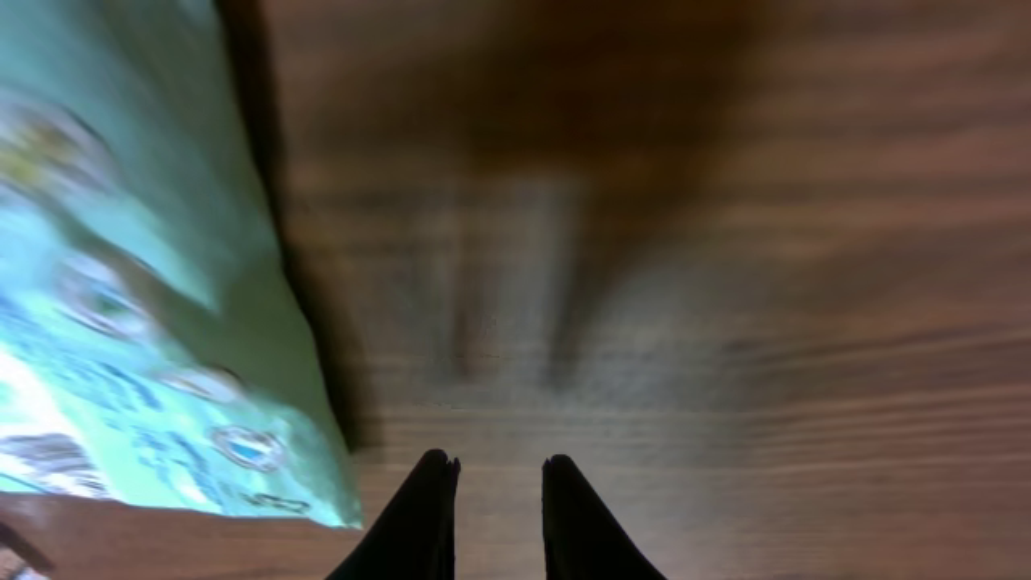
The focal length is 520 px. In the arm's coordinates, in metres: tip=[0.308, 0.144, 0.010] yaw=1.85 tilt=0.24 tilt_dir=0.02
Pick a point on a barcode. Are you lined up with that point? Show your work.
Barcode: pixel (44, 458)
Spot straight below the gripper: (515, 402)
Error right in the picture ≈ -0.091 m
Error up in the picture ≈ -0.002 m
Picture right, in the arm's axes = (cos(yaw), sin(yaw)) = (cos(1.85), sin(1.85)) = (-0.276, 0.961)
Picture up, in the arm's axes = (-sin(yaw), cos(yaw)) = (-0.961, -0.276)
Move = error right * picture right + error up * picture up = -0.091 * (-0.276, 0.961) + (-0.002) * (-0.961, -0.276) = (0.027, -0.087) m
Goal = tip + move = (0.308, 0.144) + (0.027, -0.087) = (0.335, 0.057) m
Length of the move = sqrt(0.027^2 + (-0.087)^2) = 0.091 m
Lined up (within 0.02 m)? 0.091 >= 0.02, so no
